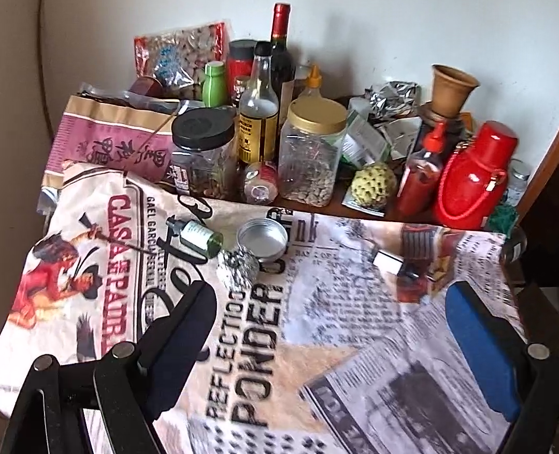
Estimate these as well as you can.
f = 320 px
### In terms of depth, which comes first from the camera: the spot at pixel (168, 335) or the spot at pixel (367, 399)? Tell me briefly.
The spot at pixel (168, 335) is closest.

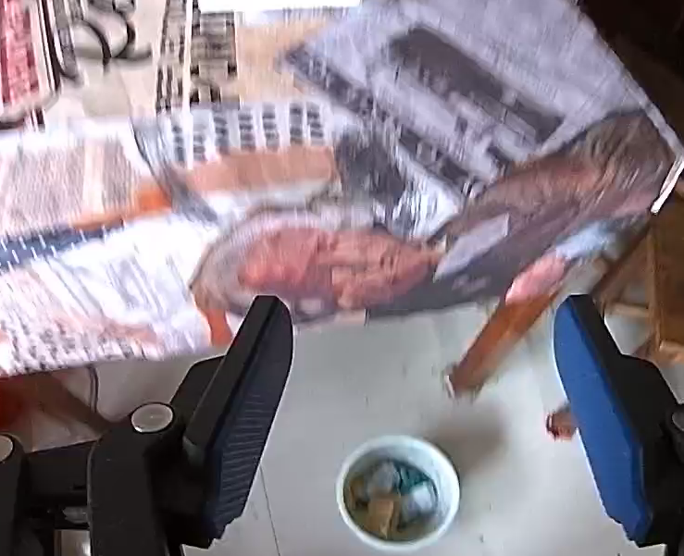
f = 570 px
### In terms of depth, which comes first from the camera: the spot at pixel (429, 150) or the spot at pixel (497, 392)? Tell me briefly.
The spot at pixel (429, 150) is closest.

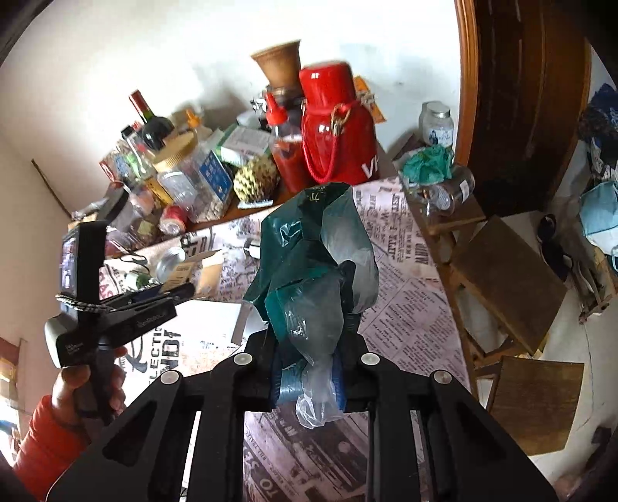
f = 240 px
### In terms of depth, which comes first from the camera: the spot at pixel (218, 272) or the spot at pixel (233, 370)? Tell me briefly.
The spot at pixel (233, 370) is closest.

